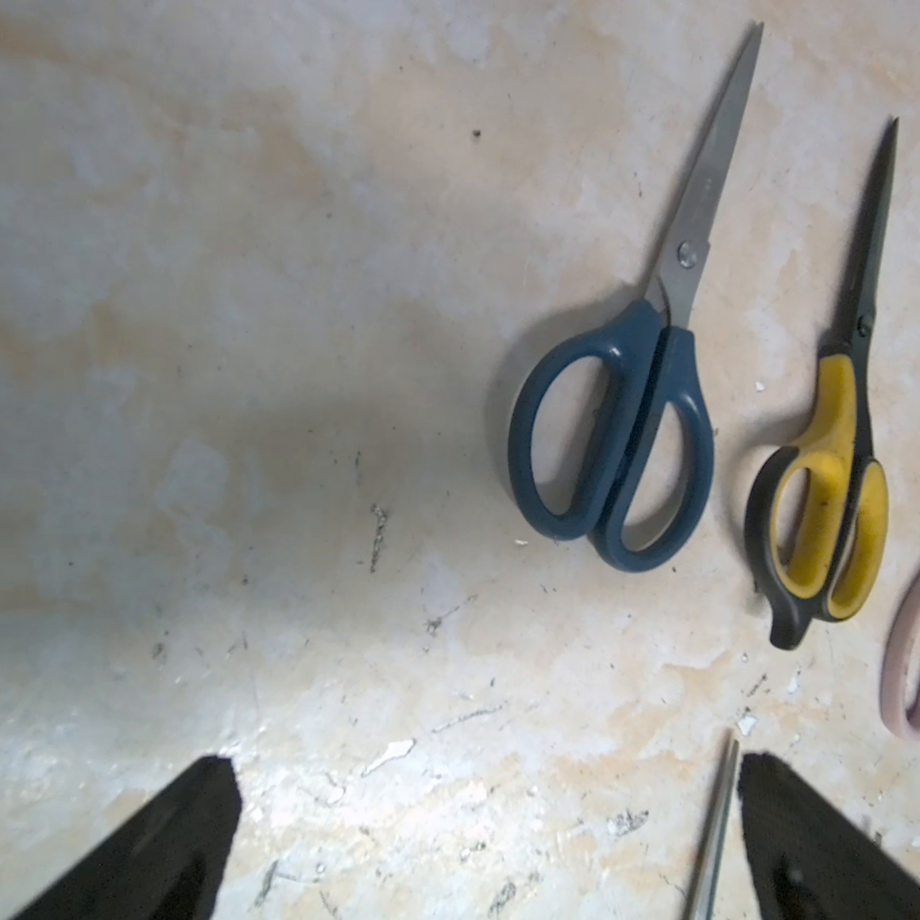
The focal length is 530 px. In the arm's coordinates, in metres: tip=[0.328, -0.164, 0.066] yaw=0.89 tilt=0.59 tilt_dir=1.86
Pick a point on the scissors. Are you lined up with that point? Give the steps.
Scissors: at (646, 345)
Where the gripper would land: (433, 679)
Offset right in the image ≈ 0.058 m
Offset up in the image ≈ 0.086 m
Image right, in the arm's axes = (cos(yaw), sin(yaw)) = (cos(0.89), sin(0.89)) = (0.629, 0.777)
Image up, in the arm's axes = (-sin(yaw), cos(yaw)) = (-0.777, 0.629)
Move = offset right * image right + offset up * image up = 0.058 * (0.629, 0.777) + 0.086 * (-0.777, 0.629) = (-0.030, 0.099) m
New position = tip + move = (0.328, -0.164) + (-0.030, 0.099) = (0.298, -0.065) m
Distance to move = sqrt((-0.030)^2 + 0.099^2) = 0.103 m
Lined up (within 0.02 m)? 0.103 >= 0.02, so no
